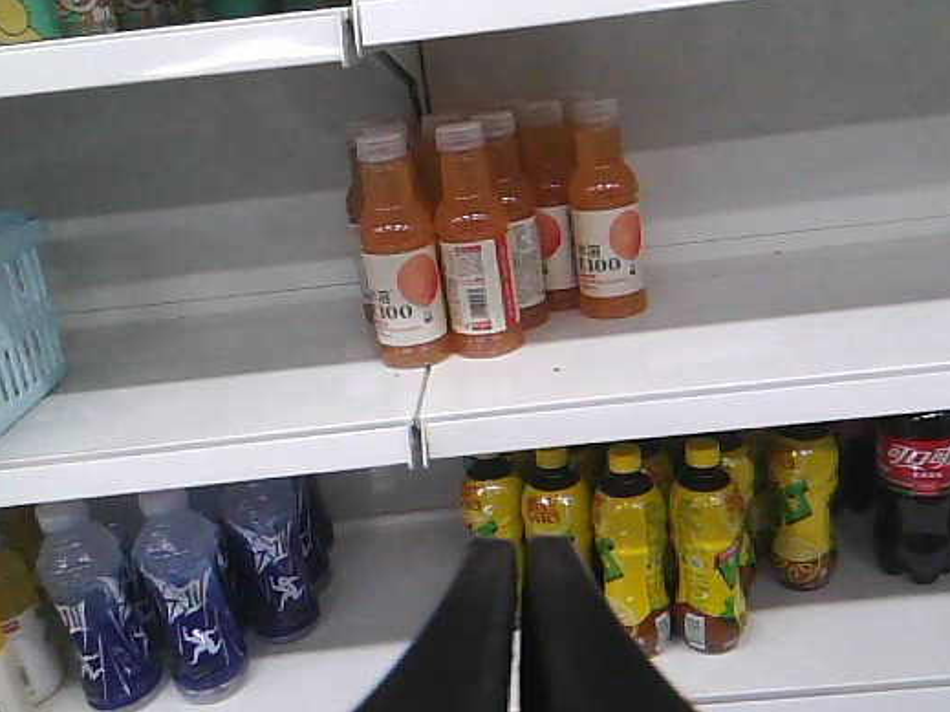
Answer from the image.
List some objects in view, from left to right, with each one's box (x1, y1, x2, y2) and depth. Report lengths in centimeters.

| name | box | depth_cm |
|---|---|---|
| orange juice bottle | [357, 126, 448, 368] | 75.8 |
| orange juice bottle | [436, 121, 525, 357] | 75.7 |
| orange juice bottle | [472, 110, 549, 329] | 80.9 |
| orange juice bottle | [518, 99, 578, 311] | 84.6 |
| yellow bottle | [522, 447, 593, 567] | 82.7 |
| orange juice bottle | [569, 99, 646, 318] | 81.8 |
| yellow bottle | [593, 443, 670, 655] | 80.0 |

